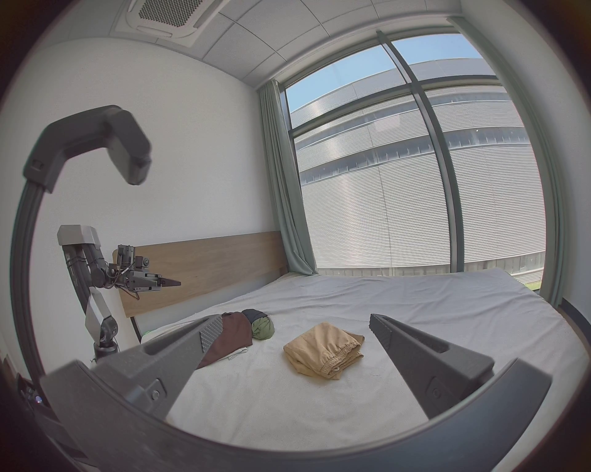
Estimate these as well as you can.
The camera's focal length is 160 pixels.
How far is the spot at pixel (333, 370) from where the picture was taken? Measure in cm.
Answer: ~39 cm
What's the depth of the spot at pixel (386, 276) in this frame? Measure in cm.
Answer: ~129 cm
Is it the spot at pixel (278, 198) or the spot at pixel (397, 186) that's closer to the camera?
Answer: the spot at pixel (397, 186)
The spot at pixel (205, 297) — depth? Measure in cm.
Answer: ~101 cm
